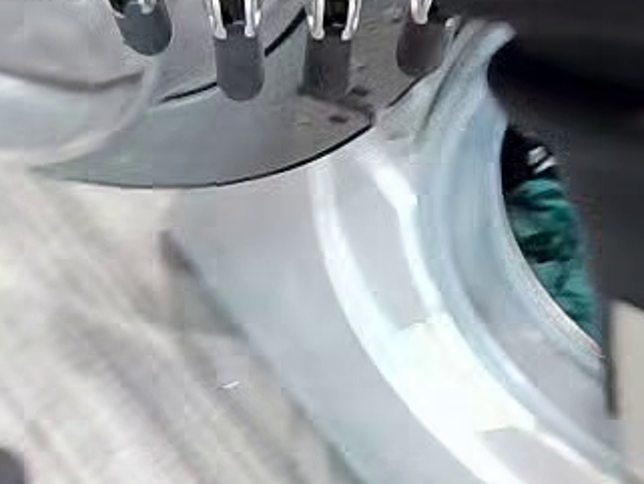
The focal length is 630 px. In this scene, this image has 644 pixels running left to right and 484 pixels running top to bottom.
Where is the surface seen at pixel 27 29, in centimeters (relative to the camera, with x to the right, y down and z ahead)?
(-13.2, -9.5, 27.0)

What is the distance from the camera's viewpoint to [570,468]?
399 mm

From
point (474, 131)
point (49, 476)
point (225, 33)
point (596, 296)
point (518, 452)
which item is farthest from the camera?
point (49, 476)

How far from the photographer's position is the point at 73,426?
0.53 m

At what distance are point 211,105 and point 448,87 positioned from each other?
11.8 centimetres

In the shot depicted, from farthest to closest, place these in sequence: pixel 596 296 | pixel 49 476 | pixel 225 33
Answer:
pixel 49 476
pixel 225 33
pixel 596 296

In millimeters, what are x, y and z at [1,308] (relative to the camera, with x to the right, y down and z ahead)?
(-275, 56, 531)

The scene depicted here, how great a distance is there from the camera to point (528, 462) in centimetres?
41.2

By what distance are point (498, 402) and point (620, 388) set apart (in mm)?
342

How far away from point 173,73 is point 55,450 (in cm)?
38.0

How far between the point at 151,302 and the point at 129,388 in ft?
0.27

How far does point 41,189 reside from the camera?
0.58 metres

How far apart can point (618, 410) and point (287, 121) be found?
21.3 cm

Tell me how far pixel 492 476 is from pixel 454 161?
0.22 m

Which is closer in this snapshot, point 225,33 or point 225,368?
point 225,33

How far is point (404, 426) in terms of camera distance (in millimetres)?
460

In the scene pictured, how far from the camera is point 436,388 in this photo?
1.406 ft

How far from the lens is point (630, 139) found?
6.3 centimetres

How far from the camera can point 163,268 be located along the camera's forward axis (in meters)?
0.60

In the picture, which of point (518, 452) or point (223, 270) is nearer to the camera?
point (518, 452)

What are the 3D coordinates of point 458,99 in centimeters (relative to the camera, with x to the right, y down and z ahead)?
(6.8, -7.2, 31.4)

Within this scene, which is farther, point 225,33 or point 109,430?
point 109,430

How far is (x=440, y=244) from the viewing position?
0.39m
